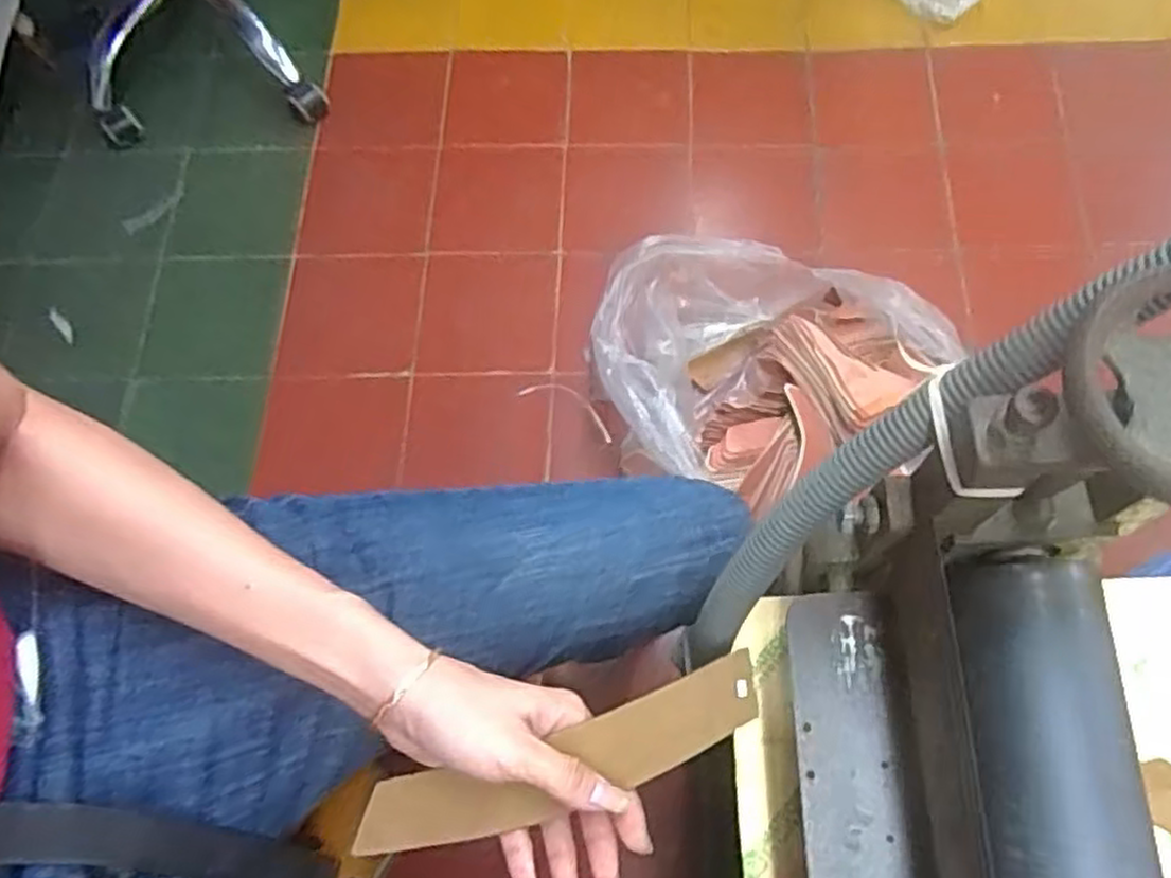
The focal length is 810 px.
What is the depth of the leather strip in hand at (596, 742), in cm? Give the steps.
Edge pixels: (350, 847), (756, 698)
Actual span ≈ 22.0 cm
Apparent span = √((756 - 350)² + (847 - 698)²) = 432 px
Distance = focal length · actual span / apparent span = 810 · 22.0 / 432 = 41.2 cm
